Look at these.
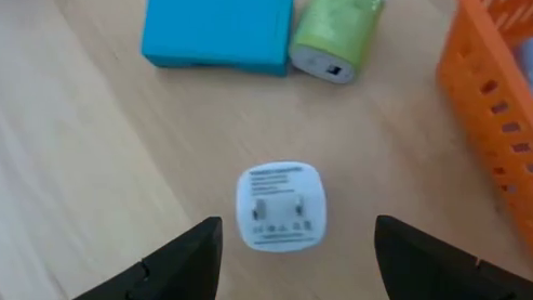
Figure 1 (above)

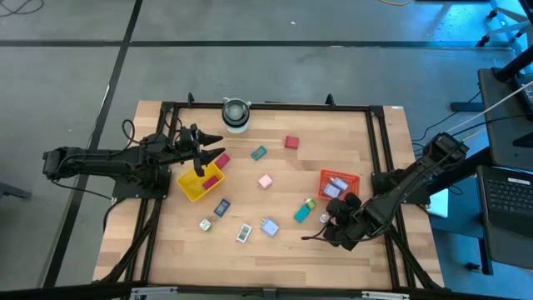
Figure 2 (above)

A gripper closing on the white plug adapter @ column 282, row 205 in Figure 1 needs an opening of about 30 mm.
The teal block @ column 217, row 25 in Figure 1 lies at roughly 145 mm from the camera.
